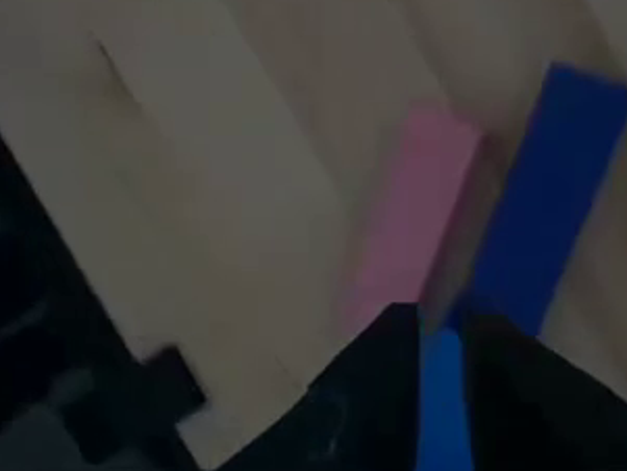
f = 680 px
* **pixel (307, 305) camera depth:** 23 centimeters
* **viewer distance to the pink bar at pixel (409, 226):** 20 centimeters
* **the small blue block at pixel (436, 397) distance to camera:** 19 centimeters
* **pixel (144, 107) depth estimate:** 24 centimeters
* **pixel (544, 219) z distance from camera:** 19 centimeters
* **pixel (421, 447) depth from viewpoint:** 20 centimeters
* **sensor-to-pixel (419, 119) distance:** 20 centimeters
